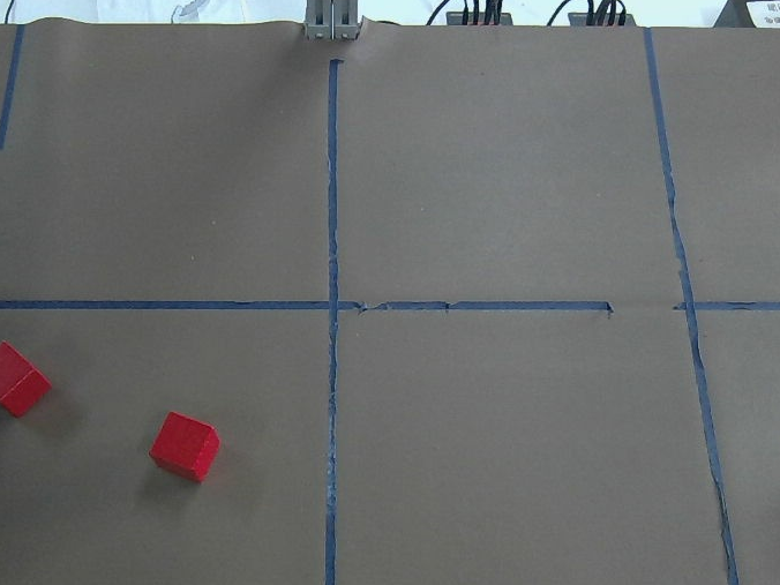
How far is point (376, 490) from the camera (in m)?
0.83
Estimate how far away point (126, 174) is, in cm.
96.2
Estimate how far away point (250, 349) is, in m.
0.88
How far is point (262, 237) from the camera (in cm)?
93.3
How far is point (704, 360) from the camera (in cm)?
88.3
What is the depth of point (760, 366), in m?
0.88
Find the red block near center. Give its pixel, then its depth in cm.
(185, 445), 78.8 cm
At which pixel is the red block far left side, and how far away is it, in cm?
(19, 385), 80.7 cm
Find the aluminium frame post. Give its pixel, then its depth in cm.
(330, 14), 98.9 cm
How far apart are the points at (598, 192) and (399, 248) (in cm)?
24.7
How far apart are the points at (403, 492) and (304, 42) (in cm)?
59.4
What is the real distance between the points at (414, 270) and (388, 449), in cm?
21.6
